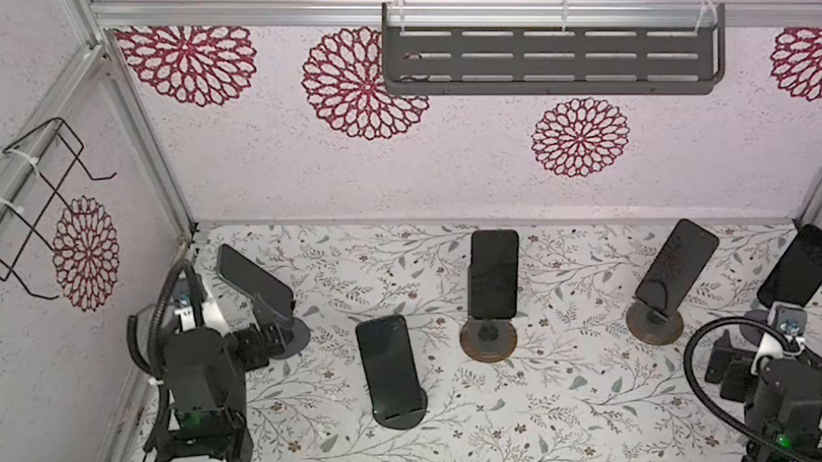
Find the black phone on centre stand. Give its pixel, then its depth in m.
(492, 284), 0.998 m
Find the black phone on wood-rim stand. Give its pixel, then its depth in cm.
(671, 276), 102.3 cm
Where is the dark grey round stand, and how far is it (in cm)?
(403, 409), 93.3 cm
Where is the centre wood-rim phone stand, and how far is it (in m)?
(485, 341), 1.063 m
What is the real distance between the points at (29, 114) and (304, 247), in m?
0.471
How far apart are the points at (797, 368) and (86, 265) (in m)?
0.965
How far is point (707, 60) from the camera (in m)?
0.952
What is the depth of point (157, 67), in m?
1.026
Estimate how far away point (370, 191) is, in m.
1.232
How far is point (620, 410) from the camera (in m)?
0.993
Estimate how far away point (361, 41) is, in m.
1.004
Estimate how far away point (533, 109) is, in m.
1.106
